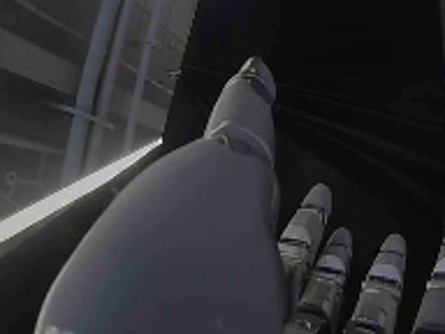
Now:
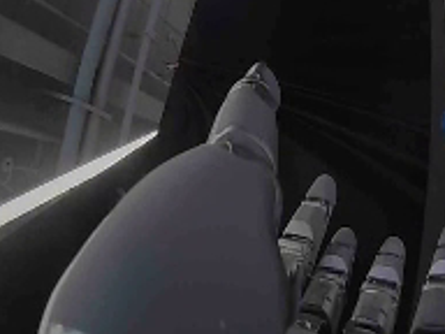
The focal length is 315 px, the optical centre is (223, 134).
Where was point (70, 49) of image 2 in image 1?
[72, 60]
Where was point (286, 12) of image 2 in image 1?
[288, 15]
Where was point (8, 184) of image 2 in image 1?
[11, 197]
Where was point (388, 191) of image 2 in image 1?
[397, 192]
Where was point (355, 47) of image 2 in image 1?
[360, 47]
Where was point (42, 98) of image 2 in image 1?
[45, 110]
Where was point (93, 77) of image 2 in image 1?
[95, 87]
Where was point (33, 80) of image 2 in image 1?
[35, 92]
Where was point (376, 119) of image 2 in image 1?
[383, 119]
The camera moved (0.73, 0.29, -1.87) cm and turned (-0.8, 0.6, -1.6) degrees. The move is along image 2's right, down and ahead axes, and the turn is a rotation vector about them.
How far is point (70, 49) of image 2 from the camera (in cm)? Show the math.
Match in image 1: (72, 60)
Lens distortion: too large to triangulate
Depth ≈ 226.8 cm
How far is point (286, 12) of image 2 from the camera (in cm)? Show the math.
Match in image 1: (288, 15)
Lens distortion: too large to triangulate
Depth ≈ 143.1 cm
